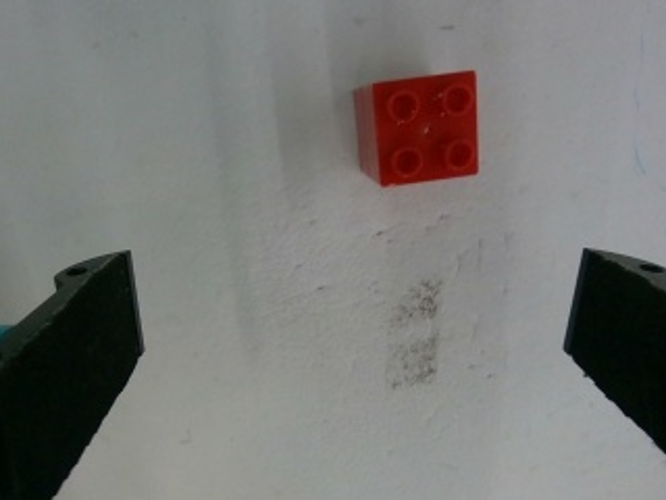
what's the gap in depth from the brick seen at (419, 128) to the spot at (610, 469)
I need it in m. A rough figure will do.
About 0.10 meters.
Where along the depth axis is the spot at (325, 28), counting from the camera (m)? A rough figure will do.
About 0.17 meters.
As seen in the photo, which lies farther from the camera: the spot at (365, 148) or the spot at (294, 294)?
The spot at (294, 294).
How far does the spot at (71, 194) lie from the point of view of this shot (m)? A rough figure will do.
About 0.17 meters.
